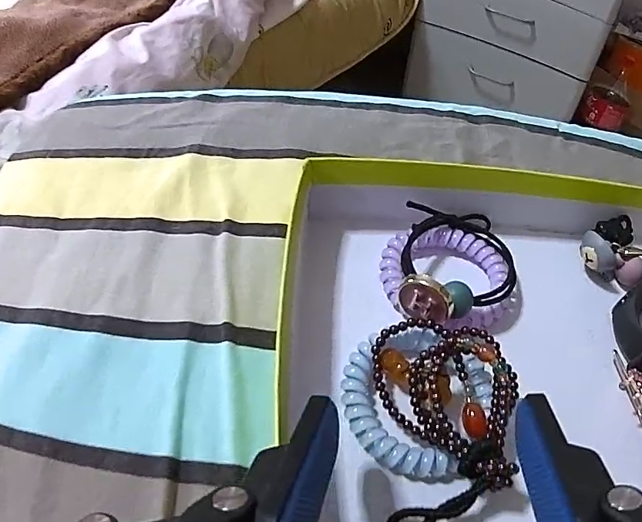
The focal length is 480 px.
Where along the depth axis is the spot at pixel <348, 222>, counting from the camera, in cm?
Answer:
Around 20.5 cm
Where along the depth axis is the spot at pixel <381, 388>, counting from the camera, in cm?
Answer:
Around 15.2 cm
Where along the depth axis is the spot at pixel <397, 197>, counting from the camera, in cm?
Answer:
Around 19.7 cm
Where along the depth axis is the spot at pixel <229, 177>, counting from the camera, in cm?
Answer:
Around 22.6 cm
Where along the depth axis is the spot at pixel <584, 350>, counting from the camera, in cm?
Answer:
Around 16.7 cm
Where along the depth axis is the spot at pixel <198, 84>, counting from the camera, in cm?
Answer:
Around 48.4 cm
